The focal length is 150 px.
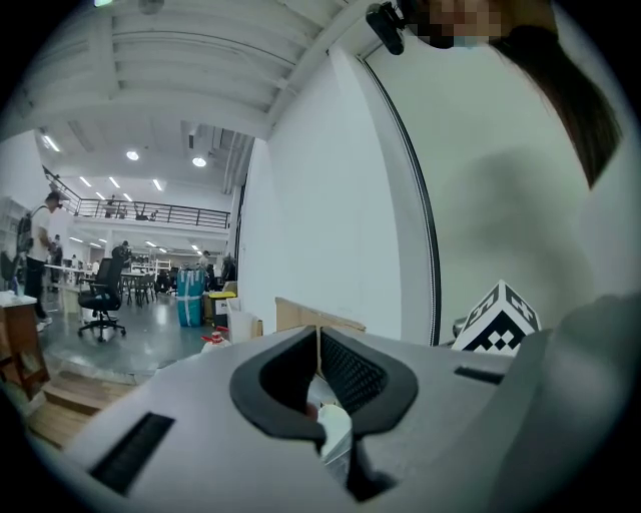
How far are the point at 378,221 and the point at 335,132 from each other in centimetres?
43.4

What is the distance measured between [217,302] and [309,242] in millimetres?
2143

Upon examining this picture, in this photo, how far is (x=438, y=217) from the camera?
0.401 metres

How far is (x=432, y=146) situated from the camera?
39.9 cm

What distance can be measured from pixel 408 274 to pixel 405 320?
0.096 m

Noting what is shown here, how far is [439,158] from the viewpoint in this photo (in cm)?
38.5

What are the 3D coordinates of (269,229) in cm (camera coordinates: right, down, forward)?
(-34.6, -17.0, 102.3)

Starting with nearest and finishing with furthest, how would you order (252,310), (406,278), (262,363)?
(262,363) → (406,278) → (252,310)

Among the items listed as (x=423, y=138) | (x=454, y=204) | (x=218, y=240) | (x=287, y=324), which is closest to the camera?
(x=454, y=204)

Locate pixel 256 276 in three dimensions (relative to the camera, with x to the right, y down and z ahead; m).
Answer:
(-0.531, 0.188, 1.226)

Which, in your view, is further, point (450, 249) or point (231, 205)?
point (231, 205)

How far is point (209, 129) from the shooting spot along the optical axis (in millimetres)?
3270

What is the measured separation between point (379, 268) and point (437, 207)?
320 mm

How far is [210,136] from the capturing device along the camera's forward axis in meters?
3.583

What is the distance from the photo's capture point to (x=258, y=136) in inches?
58.49

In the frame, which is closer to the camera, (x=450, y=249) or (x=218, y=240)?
(x=450, y=249)

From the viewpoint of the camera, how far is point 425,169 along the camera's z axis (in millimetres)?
427

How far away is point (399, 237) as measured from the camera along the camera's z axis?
286 mm

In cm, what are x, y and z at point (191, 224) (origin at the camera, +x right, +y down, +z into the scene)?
(-511.7, -117.3, 495.7)

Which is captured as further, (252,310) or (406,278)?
(252,310)

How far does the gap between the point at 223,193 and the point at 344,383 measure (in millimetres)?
7690

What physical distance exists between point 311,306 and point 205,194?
24.011ft

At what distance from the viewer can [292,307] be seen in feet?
2.077
